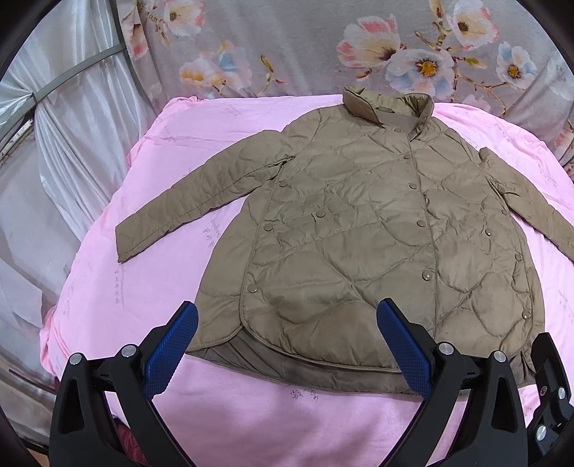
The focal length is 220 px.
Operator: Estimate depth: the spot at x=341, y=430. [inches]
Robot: 6.7
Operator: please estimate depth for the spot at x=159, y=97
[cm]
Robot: 58.0
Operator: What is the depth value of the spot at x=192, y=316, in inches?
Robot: 4.0
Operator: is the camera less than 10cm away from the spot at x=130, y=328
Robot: No.
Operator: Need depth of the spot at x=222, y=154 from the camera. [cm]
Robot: 44.0
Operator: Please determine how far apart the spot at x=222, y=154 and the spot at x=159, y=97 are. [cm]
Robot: 48.8
